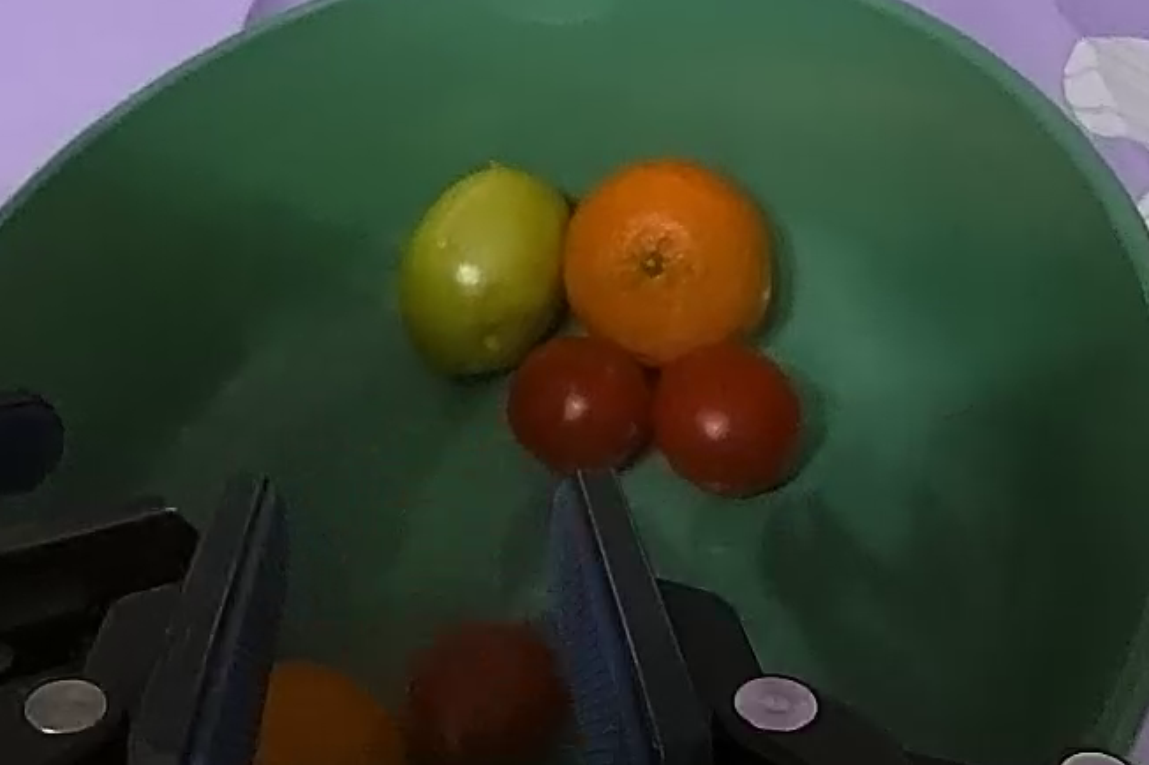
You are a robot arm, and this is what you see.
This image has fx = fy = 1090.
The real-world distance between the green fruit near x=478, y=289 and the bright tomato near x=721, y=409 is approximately 2 inches.
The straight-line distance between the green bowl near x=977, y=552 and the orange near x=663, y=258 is 3 inches.
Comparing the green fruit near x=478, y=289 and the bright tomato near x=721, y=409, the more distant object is the green fruit.
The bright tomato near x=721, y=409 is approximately 1 inch in width.
